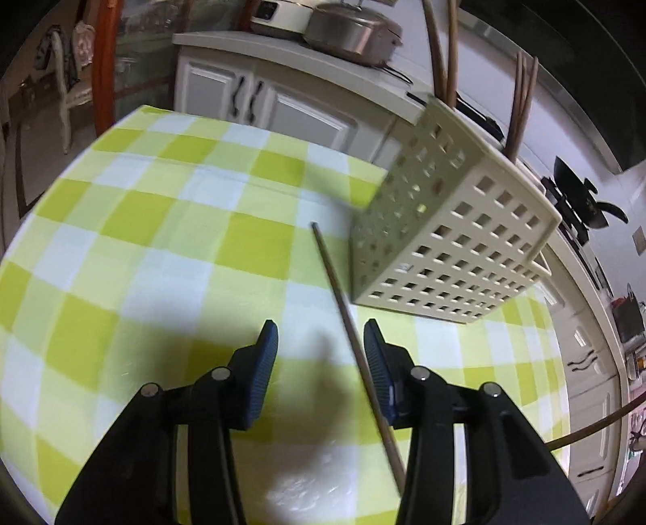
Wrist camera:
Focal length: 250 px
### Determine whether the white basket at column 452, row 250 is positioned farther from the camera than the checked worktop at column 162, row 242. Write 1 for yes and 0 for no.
0

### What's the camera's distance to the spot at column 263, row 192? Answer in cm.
23.1 cm.

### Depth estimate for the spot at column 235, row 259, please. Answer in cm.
18.0 cm.

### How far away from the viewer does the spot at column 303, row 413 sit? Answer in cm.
13.5 cm.

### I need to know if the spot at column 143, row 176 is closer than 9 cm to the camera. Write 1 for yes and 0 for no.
0

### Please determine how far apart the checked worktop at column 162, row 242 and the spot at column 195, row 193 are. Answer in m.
0.062 m.

